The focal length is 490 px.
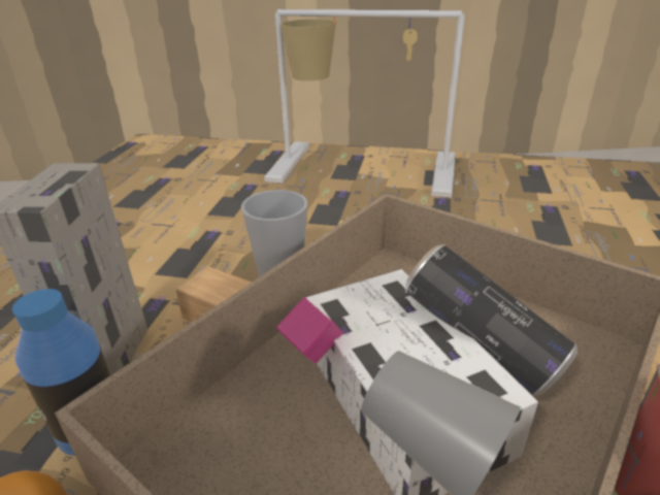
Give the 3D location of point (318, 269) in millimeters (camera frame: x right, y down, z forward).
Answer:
(-12, 23, 511)

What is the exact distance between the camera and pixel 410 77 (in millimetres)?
2724

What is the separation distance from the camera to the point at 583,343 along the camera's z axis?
0.467 m

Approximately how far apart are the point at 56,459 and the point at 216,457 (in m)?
0.124

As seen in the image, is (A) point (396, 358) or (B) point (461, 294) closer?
(A) point (396, 358)

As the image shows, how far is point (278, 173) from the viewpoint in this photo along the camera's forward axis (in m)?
0.797

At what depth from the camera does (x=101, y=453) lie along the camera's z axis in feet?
0.972

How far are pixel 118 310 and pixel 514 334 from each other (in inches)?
13.18

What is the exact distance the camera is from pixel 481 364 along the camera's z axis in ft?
1.196

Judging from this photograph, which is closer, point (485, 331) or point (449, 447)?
point (449, 447)

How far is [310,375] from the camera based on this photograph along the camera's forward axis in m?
0.440

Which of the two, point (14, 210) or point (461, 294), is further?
point (461, 294)

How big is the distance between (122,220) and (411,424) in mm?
560

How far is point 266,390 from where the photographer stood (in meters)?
0.428

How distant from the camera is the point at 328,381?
1.411 ft

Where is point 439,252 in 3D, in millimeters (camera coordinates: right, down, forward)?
(90, 4, 405)

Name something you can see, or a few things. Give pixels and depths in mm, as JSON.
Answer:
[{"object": "cup", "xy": [274, 232], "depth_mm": 497}, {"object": "can", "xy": [491, 319], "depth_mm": 377}, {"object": "bottle", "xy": [56, 356], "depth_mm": 334}]

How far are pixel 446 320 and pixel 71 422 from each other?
10.96 inches
